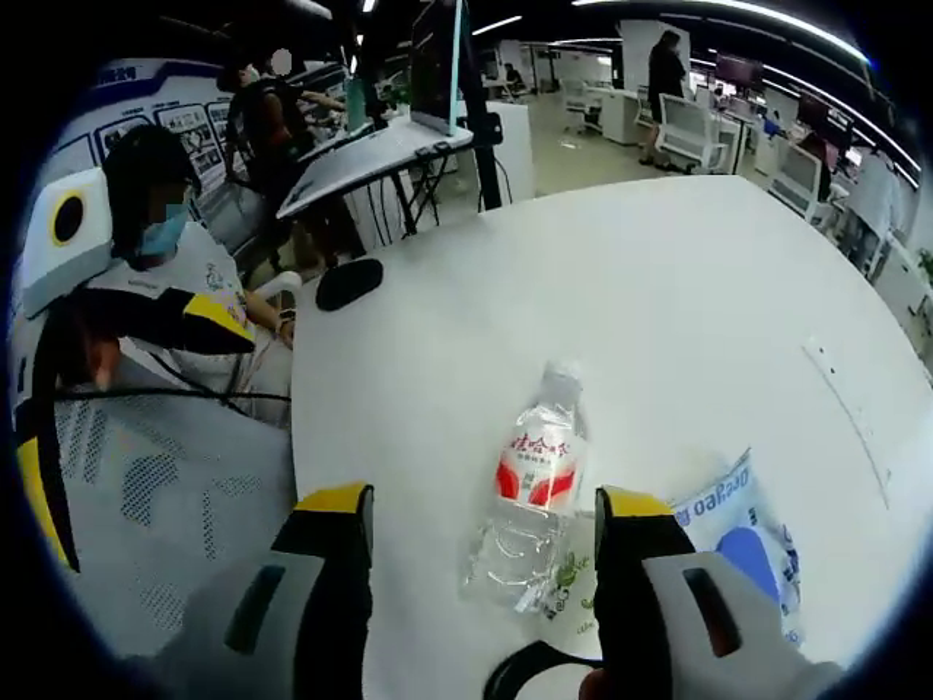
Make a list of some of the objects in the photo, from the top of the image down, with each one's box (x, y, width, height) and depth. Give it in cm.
- black round object: [316, 260, 67, 52], 36.6 cm
- clear plastic water bottle: [464, 363, 122, 249], 16.0 cm

